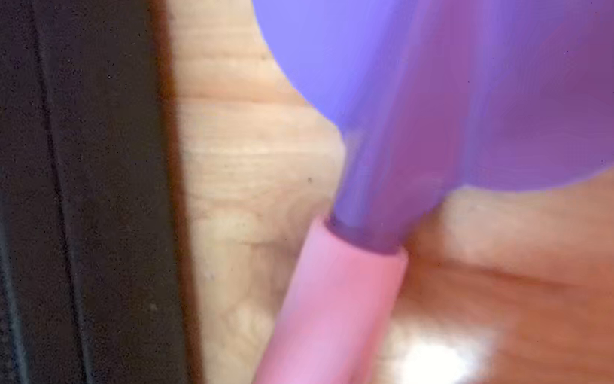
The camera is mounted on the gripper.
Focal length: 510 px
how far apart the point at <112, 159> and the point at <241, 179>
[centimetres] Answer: 2.7
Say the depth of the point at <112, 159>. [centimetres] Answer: 10.6
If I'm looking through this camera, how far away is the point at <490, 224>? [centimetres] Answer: 8.1
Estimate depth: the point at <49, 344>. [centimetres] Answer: 9.8
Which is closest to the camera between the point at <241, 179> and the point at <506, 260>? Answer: point at <506, 260>
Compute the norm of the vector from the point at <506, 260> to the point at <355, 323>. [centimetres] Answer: 2.6
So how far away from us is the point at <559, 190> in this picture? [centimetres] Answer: 7.4
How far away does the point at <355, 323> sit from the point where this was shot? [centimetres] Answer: 8.1
